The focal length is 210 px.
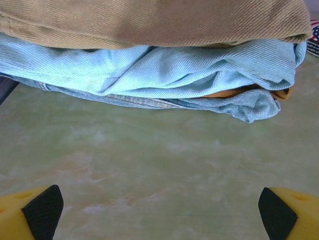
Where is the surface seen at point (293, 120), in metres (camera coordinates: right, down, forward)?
(0.140, 0.001, 0.214)

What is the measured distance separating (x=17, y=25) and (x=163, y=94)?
0.134 meters

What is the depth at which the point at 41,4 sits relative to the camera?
157 millimetres

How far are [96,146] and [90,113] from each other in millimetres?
47

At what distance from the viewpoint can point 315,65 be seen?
10.83 inches

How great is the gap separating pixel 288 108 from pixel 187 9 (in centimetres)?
16.4

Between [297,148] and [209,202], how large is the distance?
103 millimetres

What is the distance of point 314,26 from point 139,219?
321mm

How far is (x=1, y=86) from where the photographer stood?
26.6 cm

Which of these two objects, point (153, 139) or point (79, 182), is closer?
point (79, 182)

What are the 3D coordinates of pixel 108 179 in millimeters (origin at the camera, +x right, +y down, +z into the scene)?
(-44, 51, 177)

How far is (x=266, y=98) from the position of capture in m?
0.186

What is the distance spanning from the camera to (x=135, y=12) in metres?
0.149

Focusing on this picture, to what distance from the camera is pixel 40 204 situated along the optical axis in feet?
0.256

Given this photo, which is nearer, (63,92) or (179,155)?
(179,155)

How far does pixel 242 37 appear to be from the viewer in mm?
113

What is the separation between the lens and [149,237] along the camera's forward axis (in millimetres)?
146

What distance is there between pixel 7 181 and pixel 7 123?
0.243ft

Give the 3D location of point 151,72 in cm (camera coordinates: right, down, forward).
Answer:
(-0.7, -4.2, 17.9)

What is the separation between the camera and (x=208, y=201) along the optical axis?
0.162 m

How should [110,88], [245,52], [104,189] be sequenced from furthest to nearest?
[110,88]
[104,189]
[245,52]

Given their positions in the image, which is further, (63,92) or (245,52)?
(63,92)

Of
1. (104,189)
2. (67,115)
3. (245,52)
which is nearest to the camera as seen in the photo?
(245,52)
